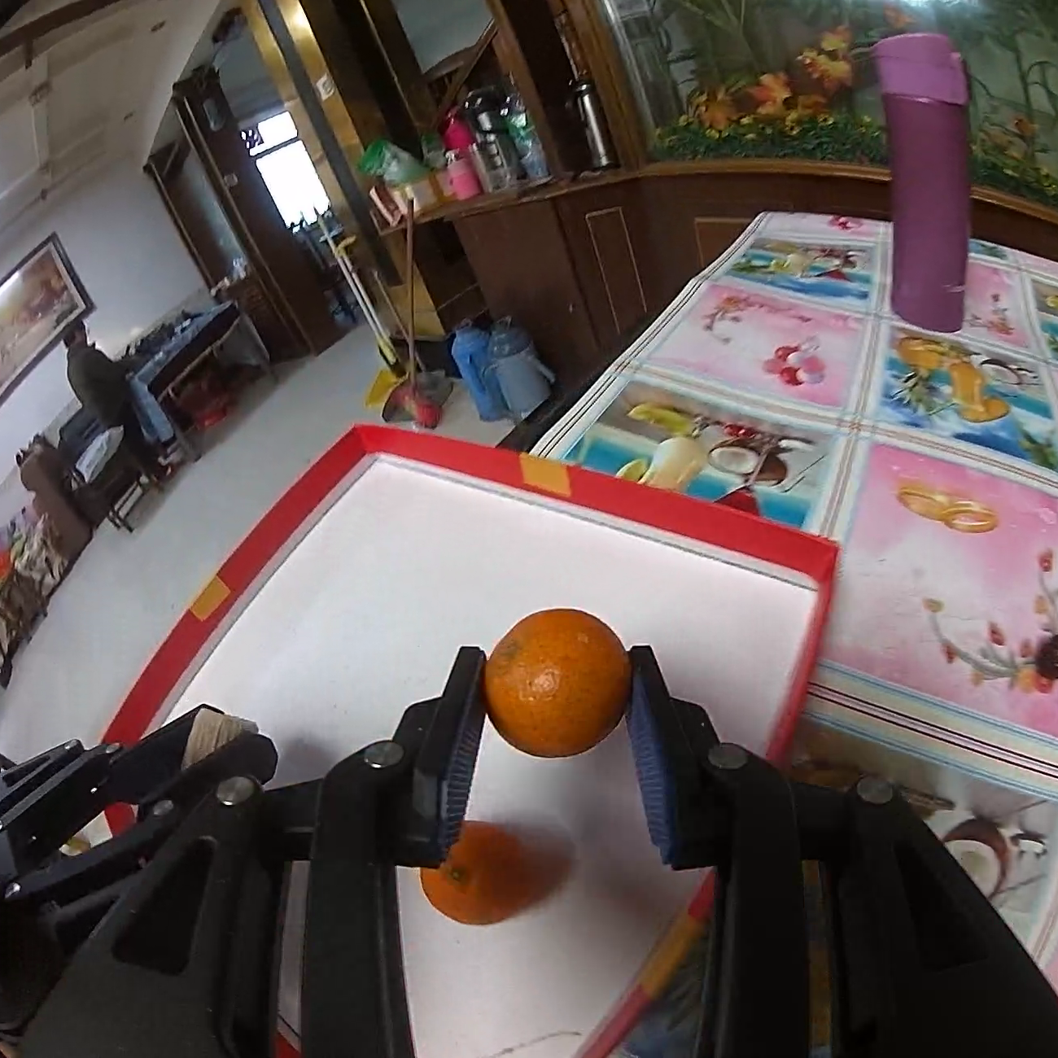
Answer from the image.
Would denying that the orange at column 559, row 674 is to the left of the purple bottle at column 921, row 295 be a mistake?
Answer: Yes.
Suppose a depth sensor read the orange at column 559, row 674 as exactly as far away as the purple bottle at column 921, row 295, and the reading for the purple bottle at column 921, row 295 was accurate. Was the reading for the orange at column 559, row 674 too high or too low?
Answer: Too high.
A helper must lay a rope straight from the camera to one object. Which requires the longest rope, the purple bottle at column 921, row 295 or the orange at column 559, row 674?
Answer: The purple bottle.
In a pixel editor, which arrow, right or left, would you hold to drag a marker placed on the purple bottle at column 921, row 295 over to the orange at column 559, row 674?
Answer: Left.
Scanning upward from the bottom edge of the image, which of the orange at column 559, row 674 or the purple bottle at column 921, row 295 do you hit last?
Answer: The purple bottle.
